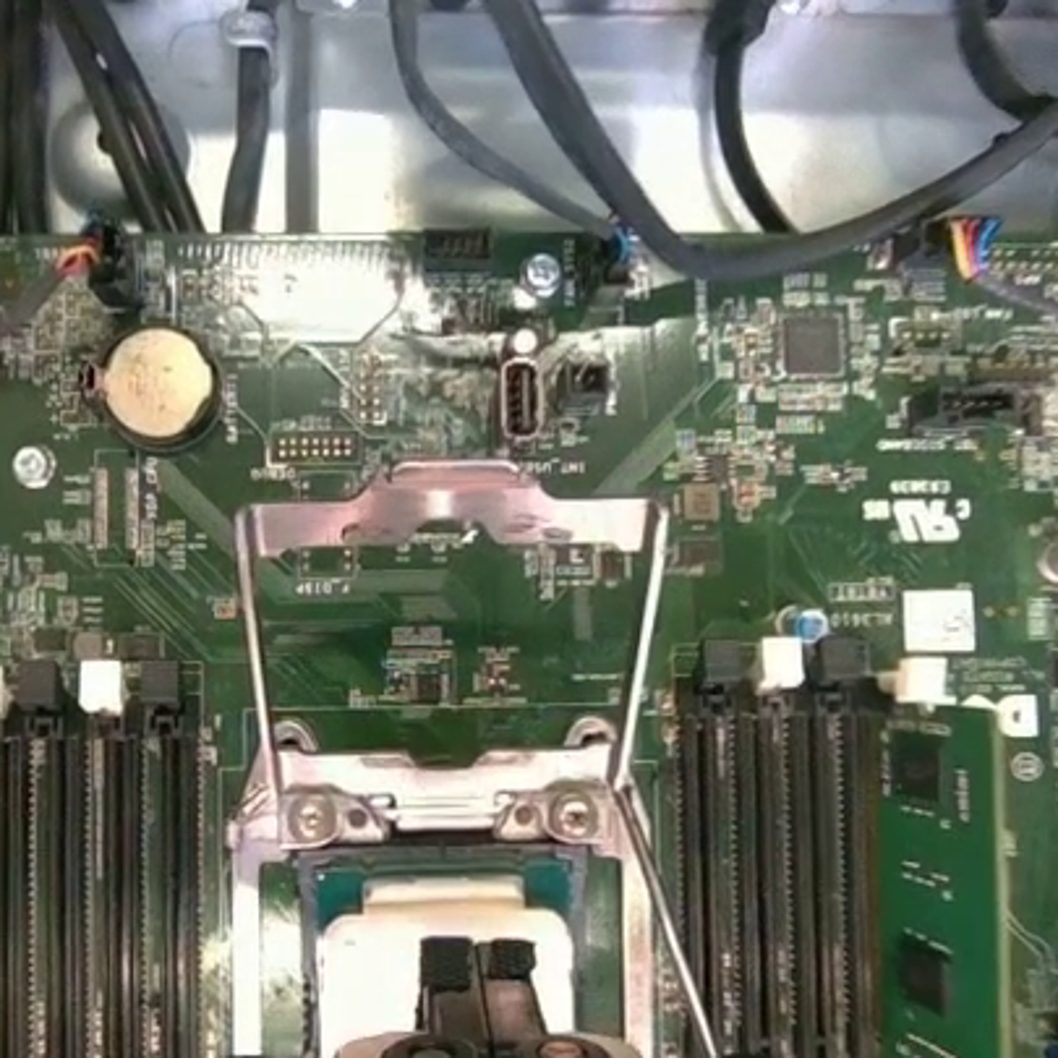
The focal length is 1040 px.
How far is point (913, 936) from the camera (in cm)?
17.4
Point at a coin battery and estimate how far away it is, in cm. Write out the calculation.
Pixel: (152, 387)
Endpoints: (120, 338), (200, 435)
Size in pixels = sqrt((200 - 120)^2 + (435 - 338)^2) = 126 px
Real size: about 2.3 cm
Distance from the camera = focal length * real size / size in pixels = 1040 * 2.3 / 126 = 19.0 cm
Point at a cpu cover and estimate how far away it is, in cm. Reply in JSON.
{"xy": [453, 500], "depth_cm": 14.4}
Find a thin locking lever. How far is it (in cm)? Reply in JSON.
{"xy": [667, 931], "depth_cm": 18.7}
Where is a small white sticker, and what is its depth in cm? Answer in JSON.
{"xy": [933, 617], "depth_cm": 19.4}
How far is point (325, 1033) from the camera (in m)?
0.180
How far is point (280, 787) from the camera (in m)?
0.185
